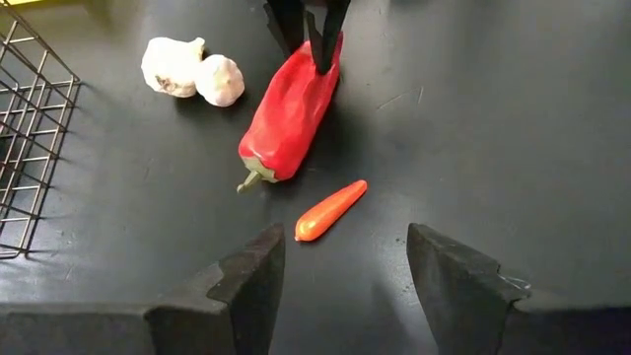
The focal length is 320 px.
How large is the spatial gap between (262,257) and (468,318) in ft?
0.158

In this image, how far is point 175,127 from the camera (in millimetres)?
251

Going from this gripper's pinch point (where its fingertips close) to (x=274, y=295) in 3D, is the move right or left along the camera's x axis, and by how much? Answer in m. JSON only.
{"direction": "left", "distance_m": 0.022}

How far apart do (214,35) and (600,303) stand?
0.332 meters

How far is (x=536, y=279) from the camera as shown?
17.7 centimetres

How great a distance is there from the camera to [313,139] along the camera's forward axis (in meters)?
0.229

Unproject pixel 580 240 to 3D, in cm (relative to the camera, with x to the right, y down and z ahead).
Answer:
(15.0, 3.4, 18.1)

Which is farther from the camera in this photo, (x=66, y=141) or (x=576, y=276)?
(x=66, y=141)

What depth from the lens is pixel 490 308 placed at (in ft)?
0.202

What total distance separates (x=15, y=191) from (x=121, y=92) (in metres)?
0.112

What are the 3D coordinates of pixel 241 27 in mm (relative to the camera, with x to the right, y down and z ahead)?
(-69, -136, 282)

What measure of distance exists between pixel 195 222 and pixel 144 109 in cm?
11.5

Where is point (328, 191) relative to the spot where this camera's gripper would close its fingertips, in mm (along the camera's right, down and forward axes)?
(-3, -12, 103)

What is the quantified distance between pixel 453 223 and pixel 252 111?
6.40 inches

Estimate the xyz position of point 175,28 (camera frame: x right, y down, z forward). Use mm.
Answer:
(-133, -142, 295)

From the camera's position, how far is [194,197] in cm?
22.6

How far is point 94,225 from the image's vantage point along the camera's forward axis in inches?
9.01

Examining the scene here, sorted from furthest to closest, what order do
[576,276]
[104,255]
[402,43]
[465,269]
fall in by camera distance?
[402,43]
[104,255]
[576,276]
[465,269]

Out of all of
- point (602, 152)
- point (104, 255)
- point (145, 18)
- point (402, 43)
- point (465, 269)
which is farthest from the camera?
point (145, 18)

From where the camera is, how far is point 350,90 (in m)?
0.241

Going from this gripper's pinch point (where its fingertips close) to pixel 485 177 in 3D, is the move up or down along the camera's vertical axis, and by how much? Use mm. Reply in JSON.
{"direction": "up", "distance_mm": 21}

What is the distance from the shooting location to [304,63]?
0.716 ft

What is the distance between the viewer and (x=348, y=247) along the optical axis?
0.198 meters

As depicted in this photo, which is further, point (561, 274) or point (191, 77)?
point (191, 77)

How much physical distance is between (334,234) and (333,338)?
0.060m

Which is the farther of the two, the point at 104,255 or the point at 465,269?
the point at 104,255

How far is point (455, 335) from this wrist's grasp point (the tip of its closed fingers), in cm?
4.5
